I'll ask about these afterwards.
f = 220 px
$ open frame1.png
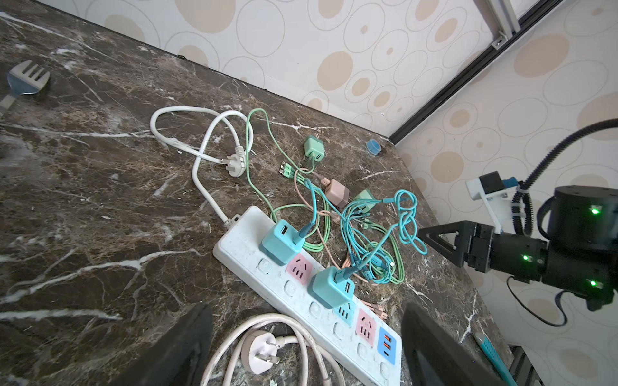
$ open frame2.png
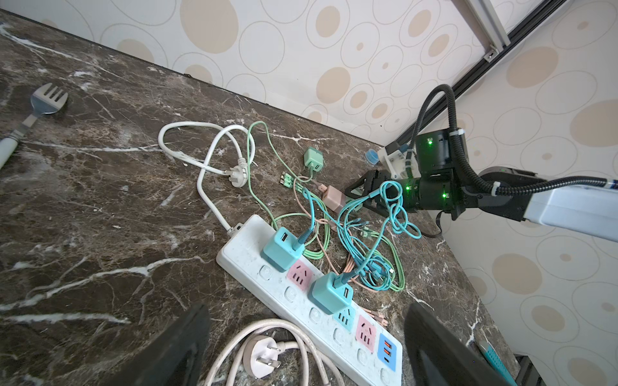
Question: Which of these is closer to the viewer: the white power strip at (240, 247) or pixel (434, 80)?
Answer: white power strip at (240, 247)

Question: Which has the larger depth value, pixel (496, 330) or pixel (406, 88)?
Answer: pixel (406, 88)

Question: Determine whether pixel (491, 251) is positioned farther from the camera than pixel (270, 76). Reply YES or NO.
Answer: YES

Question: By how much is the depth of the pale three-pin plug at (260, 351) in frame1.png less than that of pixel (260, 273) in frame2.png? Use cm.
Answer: 4.5

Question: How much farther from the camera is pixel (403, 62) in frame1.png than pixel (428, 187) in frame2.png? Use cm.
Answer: 26.7

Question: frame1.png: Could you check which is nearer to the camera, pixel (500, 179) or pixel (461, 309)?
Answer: pixel (500, 179)

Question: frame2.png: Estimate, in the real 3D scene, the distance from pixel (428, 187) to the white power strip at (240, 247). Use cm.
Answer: 31.5

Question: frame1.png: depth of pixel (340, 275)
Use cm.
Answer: 25.3

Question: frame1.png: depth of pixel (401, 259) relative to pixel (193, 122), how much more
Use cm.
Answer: 11.8

